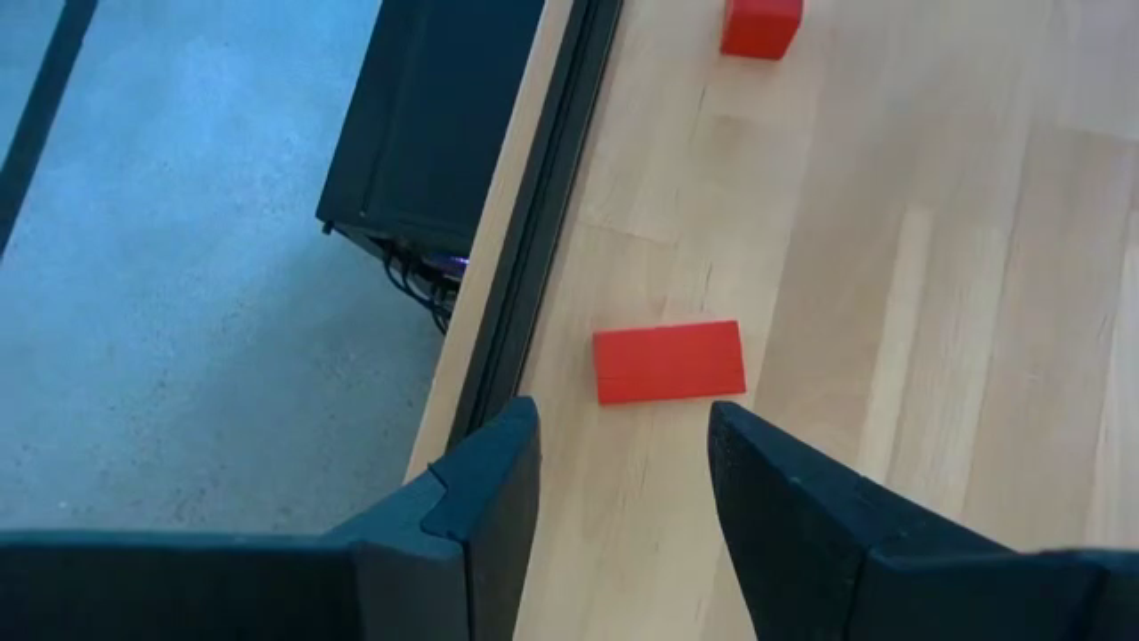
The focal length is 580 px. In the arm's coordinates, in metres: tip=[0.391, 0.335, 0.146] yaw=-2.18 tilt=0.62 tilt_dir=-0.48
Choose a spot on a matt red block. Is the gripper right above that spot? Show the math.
Matt red block: at (668, 362)
Where the gripper would land: (632, 458)
Error right in the picture ≈ 0.017 m
Error up in the picture ≈ 0.037 m
Picture right, in the arm's axes = (cos(yaw), sin(yaw)) = (cos(-2.18), sin(-2.18)) = (-0.572, -0.820)
Picture up, in the arm's axes = (-sin(yaw), cos(yaw)) = (0.820, -0.572)
Move = error right × picture right + error up × picture up = 0.017 × (-0.572, -0.820) + 0.037 × (0.820, -0.572) = (0.021, -0.035) m
New position = tip + move = (0.391, 0.335) + (0.021, -0.035) = (0.412, 0.300) m
Length of the move = √(0.021² + (-0.035)²) = 0.041 m
Lined up (within 0.02 m)? 0.041 ≥ 0.02, so no
